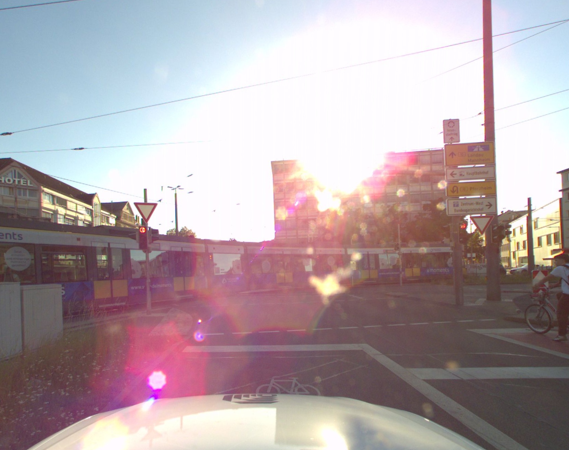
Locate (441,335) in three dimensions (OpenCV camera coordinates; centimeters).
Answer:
(343, 242, 750)

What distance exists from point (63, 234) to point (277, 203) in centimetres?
4639

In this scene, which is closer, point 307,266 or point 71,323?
point 71,323

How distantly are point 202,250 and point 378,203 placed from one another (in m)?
43.7

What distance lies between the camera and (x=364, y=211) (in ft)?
185

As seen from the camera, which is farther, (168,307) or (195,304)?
(195,304)

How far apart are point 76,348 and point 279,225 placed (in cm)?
5149

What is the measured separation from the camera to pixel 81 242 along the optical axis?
13.2 meters

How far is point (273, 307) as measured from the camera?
13040 millimetres

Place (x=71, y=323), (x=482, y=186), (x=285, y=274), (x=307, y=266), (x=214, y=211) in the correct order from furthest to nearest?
(x=307, y=266), (x=285, y=274), (x=214, y=211), (x=482, y=186), (x=71, y=323)

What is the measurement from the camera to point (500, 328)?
27.7 feet

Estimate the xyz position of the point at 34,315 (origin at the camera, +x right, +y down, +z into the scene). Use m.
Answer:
(-3.91, 1.37, 4.66)

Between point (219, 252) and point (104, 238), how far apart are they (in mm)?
7351

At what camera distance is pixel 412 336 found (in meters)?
7.45

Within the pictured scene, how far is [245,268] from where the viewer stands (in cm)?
2016

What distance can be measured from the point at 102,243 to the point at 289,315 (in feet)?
24.7

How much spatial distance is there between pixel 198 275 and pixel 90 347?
12499 millimetres

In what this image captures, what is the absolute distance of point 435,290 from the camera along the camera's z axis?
807 inches

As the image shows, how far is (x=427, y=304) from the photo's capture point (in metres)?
13.4

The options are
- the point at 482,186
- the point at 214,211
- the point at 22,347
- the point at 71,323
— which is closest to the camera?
the point at 22,347

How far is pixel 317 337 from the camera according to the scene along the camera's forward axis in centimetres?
733

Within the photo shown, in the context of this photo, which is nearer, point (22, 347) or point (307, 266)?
point (22, 347)

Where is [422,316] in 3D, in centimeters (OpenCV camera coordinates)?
(421, 279, 1053)
